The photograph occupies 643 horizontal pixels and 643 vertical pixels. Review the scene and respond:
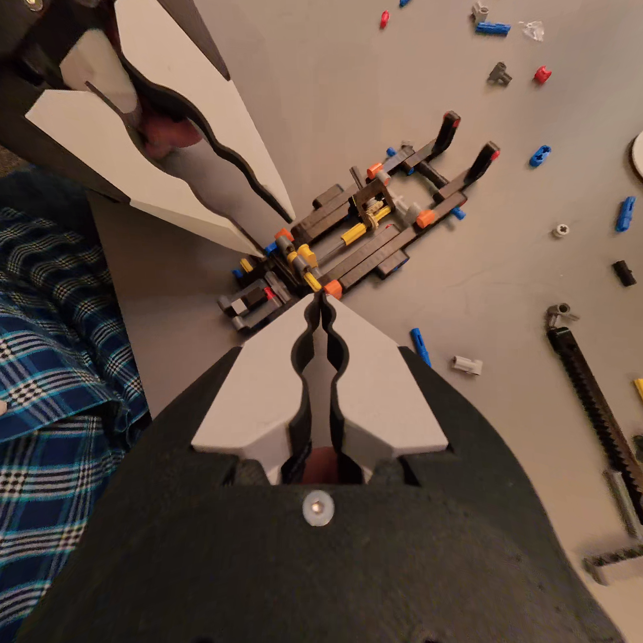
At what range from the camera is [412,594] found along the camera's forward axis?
4.0cm

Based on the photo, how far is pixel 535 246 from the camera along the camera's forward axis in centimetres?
17.5

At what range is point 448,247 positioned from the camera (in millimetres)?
178

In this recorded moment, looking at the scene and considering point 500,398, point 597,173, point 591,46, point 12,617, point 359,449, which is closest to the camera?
point 359,449

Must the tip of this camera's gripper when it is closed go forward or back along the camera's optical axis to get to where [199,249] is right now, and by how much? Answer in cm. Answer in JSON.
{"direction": "forward", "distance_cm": 3.6}

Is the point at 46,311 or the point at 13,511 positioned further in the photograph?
the point at 46,311

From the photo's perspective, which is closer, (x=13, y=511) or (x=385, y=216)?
(x=13, y=511)

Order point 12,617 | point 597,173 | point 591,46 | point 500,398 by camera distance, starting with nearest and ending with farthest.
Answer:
point 12,617, point 500,398, point 597,173, point 591,46

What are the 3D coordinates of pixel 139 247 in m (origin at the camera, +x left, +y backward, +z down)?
(0.129, -0.191, -0.052)

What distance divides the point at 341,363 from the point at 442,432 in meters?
0.043

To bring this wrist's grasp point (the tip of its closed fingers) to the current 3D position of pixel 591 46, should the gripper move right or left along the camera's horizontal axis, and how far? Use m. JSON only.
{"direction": "right", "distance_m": 0.204}

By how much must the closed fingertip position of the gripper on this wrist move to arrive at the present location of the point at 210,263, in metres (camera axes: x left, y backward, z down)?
(0.077, -0.033, -0.025)

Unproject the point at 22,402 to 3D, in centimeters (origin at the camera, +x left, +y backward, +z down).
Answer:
(11.6, -10.5, 3.1)

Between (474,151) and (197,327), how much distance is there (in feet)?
0.748

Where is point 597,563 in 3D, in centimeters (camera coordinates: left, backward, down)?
(-13.8, -13.5, 12.1)

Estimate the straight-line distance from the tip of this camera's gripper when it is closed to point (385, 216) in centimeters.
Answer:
7.7

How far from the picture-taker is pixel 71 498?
4.74 inches

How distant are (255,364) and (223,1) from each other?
0.336m

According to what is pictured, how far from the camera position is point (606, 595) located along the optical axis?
0.438 ft

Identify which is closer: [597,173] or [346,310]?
[346,310]

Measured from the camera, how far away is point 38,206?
217 mm

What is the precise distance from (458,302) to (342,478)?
126mm

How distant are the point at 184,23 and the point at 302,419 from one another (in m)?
0.160

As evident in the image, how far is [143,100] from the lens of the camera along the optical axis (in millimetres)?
141

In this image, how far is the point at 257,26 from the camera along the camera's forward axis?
0.228m

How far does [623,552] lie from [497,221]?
0.629 ft

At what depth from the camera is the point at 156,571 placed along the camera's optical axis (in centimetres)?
4.2
